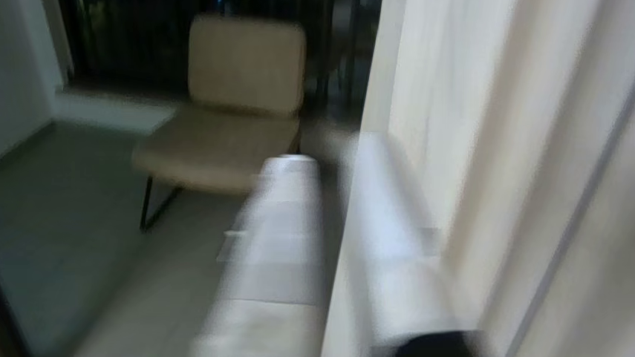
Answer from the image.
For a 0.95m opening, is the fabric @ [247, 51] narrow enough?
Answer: yes
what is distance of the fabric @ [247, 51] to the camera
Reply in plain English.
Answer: The camera sees the fabric @ [247, 51] at a depth of 2.05m.
